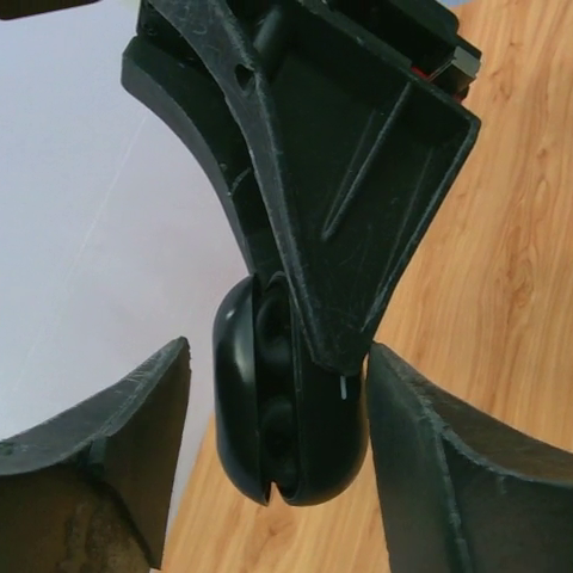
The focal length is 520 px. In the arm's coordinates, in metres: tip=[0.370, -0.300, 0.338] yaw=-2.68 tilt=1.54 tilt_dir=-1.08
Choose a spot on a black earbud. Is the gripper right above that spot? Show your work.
Black earbud: at (293, 426)
Where the gripper would land: (277, 351)
Offset right in the image: about 0.000 m
Offset up in the image: about -0.020 m
Image right, in the arm's axes = (cos(yaw), sin(yaw)) = (cos(-2.68), sin(-2.68)) = (-0.895, -0.445)
Image up, in the arm's axes = (-sin(yaw), cos(yaw)) = (0.445, -0.895)
Move = offset right * image right + offset up * image up = 0.000 * (-0.895, -0.445) + (-0.020) * (0.445, -0.895) = (-0.009, 0.018) m
Goal = tip + move = (0.370, -0.300) + (-0.009, 0.018) = (0.361, -0.282) m
Length of the move = sqrt((-0.009)^2 + 0.018^2) = 0.02012 m
Lined up (within 0.02 m)? 0.02012 >= 0.02, so no
